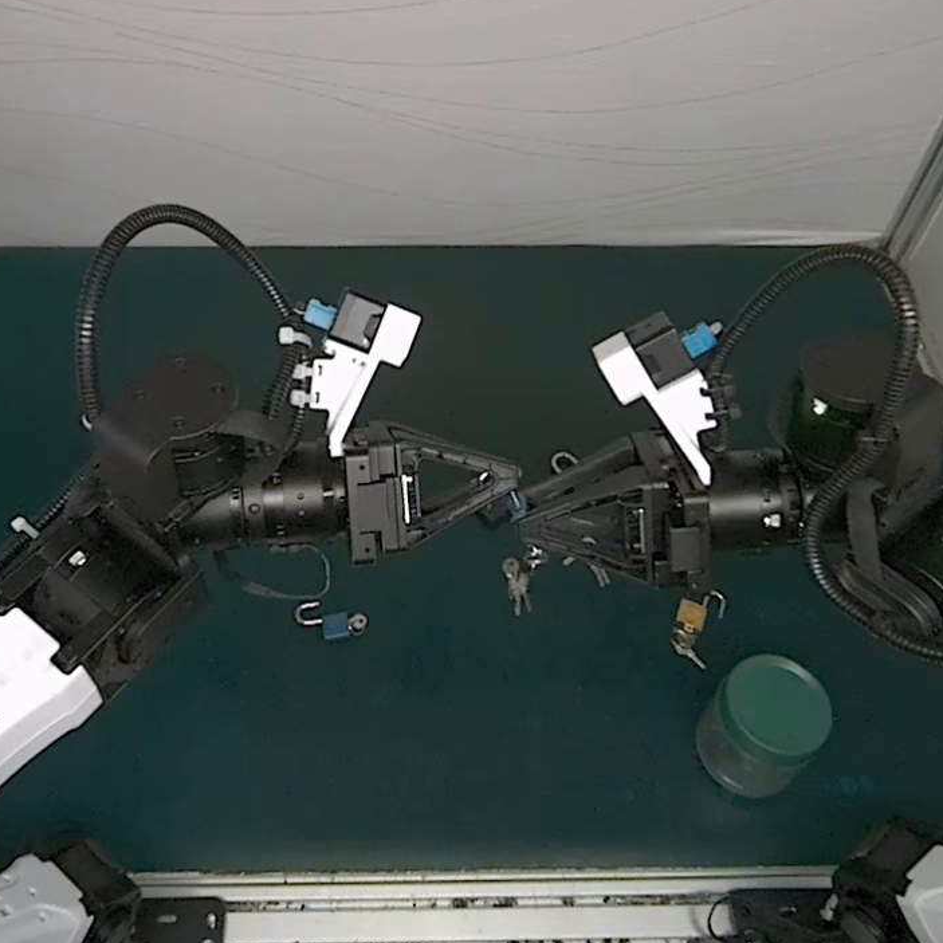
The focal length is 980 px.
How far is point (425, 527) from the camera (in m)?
0.552
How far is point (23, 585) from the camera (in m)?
0.494
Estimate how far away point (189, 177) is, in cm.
117.7
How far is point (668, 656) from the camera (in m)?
0.915
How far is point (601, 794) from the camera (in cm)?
83.5
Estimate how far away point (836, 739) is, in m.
0.765
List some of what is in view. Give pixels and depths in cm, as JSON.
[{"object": "green lidded jar", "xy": [769, 716], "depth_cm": 76.7}, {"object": "brass padlock with keys", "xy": [691, 620], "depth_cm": 92.6}, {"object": "blue padlock", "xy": [337, 627], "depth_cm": 91.7}, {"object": "aluminium base rail", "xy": [510, 936], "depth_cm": 77.1}]
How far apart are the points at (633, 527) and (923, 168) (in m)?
0.853
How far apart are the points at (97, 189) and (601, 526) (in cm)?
81.5
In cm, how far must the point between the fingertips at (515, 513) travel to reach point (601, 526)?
5.6
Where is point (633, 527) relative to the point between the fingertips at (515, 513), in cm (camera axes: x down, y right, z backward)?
0.3, 6.4, 2.9
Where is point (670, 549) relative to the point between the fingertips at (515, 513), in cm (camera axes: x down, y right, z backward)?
1.4, 8.2, 3.7
